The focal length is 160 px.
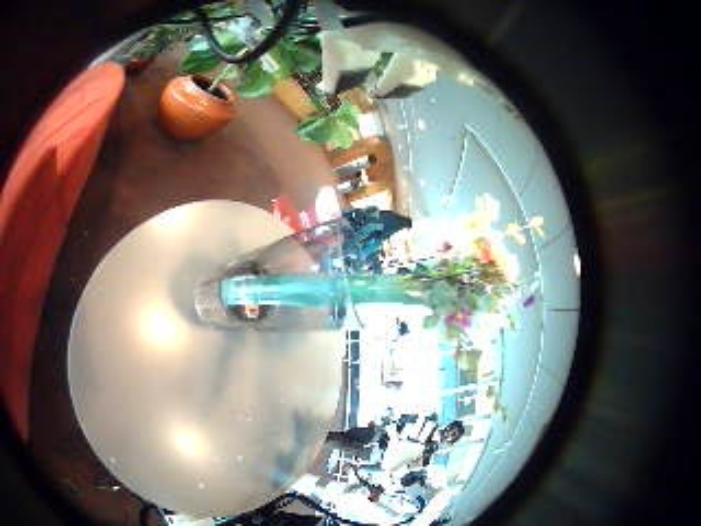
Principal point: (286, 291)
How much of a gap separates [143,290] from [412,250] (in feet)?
17.49

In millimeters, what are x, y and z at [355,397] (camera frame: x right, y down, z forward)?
(1352, 2048, 2665)

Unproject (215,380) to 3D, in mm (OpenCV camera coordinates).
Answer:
(-125, 158, 257)

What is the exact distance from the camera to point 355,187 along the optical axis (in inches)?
205.70

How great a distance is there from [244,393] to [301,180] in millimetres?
3333

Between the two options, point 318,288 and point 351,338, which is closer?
point 318,288

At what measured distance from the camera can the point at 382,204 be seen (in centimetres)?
478.8

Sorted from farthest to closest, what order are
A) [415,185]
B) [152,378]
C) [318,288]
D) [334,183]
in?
1. [334,183]
2. [415,185]
3. [152,378]
4. [318,288]

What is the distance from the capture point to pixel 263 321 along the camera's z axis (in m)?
0.18

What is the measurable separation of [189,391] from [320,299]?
25.5 centimetres

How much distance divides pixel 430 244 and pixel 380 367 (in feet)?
11.83

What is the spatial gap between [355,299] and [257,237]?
12.81 inches

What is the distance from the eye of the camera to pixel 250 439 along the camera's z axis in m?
0.28

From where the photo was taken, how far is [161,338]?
201mm

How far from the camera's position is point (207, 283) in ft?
0.76

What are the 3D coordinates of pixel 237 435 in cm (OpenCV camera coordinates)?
(-9.8, 29.3, 25.8)

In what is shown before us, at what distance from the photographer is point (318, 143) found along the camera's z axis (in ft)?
15.75

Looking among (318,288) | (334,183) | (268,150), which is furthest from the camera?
(334,183)

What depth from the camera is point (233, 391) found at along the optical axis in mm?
280

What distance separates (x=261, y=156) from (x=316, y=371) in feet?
8.20

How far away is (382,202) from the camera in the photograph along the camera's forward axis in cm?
477.4

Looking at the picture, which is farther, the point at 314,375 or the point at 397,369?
the point at 397,369

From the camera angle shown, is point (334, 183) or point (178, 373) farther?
point (334, 183)
